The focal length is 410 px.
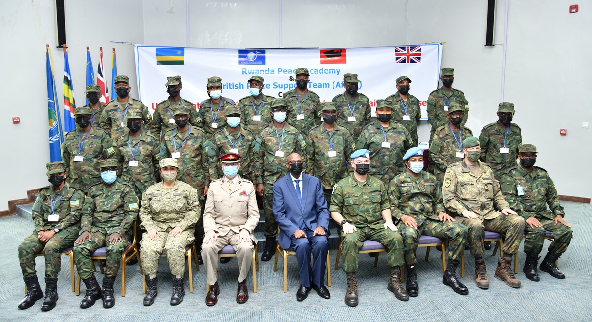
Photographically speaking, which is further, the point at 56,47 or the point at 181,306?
the point at 56,47

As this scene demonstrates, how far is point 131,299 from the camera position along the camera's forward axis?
160 inches

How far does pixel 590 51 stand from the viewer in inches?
271

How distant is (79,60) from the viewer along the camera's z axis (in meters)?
7.08

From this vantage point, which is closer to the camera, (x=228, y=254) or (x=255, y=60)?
(x=228, y=254)

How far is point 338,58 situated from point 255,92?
7.86ft

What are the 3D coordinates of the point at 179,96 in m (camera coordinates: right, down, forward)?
(-1.67, -0.92, 5.95)

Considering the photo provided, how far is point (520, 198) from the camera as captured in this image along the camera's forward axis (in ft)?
15.7

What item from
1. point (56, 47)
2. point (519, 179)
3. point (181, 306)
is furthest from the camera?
point (56, 47)

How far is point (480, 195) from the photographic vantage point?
4.55 meters

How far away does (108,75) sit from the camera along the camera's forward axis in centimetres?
741

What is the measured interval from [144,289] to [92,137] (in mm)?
2147

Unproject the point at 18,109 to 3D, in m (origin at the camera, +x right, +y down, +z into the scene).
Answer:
(-4.37, -0.81, 6.54)

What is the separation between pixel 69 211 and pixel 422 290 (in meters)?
3.76

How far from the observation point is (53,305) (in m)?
3.90

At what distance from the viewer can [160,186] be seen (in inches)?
173

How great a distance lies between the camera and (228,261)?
494cm

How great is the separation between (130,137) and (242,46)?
147 inches

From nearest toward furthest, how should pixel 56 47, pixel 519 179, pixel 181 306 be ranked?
pixel 181 306, pixel 519 179, pixel 56 47

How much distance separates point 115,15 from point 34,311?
550 centimetres

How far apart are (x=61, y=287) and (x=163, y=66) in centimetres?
425

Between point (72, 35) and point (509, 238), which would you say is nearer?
point (509, 238)

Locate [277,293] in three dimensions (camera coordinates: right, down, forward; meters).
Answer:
(-0.18, 1.32, 4.15)
